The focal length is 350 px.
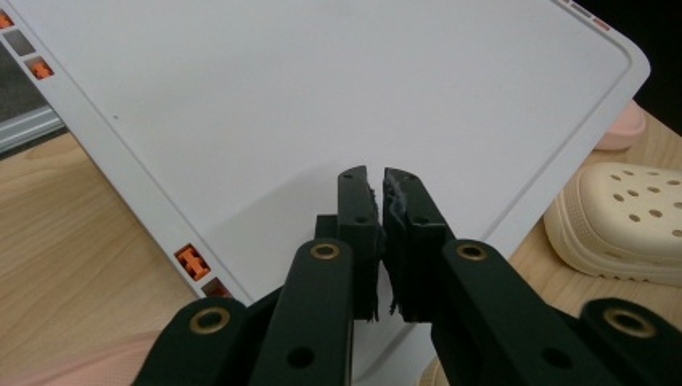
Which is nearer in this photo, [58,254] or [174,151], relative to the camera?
[174,151]

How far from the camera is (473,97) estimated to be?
14.8 cm

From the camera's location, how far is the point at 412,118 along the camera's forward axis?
0.136 meters

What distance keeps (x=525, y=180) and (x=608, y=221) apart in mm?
204

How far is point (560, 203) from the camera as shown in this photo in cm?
30.4

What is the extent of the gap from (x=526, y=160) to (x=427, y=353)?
0.291 ft

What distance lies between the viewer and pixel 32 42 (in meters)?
0.114

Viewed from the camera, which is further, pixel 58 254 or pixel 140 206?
pixel 58 254

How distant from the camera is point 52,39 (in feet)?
0.391

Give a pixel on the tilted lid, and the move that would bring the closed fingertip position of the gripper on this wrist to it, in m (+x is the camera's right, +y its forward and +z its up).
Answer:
(322, 97), offset (-0.017, 0.020, 0.038)

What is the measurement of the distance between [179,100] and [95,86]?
26mm

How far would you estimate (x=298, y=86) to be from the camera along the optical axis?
13.2cm

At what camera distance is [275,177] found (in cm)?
11.2

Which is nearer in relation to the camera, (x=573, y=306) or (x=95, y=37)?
(x=95, y=37)

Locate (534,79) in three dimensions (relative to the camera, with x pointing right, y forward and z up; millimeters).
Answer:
(90, 161, 53)

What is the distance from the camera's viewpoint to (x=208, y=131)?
0.114 m

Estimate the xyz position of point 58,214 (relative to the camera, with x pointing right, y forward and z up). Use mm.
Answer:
(-208, 255, -16)

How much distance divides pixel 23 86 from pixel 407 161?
4.385 feet
